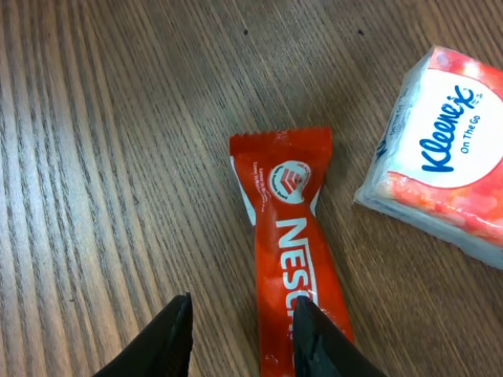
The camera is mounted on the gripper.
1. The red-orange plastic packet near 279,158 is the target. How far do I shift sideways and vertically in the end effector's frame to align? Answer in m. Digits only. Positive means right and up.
(+0.013, +0.032)
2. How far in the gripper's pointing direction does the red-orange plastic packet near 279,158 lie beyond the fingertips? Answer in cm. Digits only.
3.7
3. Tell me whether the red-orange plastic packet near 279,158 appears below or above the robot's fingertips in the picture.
above
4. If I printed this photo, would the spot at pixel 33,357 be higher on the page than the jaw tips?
no
